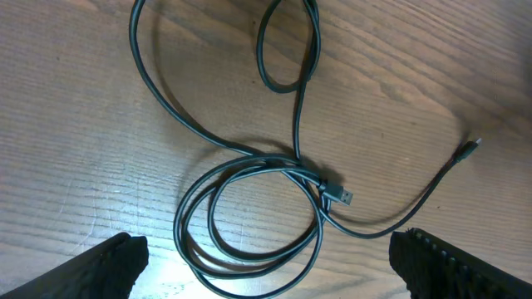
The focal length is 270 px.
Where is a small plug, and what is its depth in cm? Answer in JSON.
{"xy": [466, 149], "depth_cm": 28.7}
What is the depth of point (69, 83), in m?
0.186
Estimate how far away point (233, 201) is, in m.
0.226
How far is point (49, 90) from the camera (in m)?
0.183
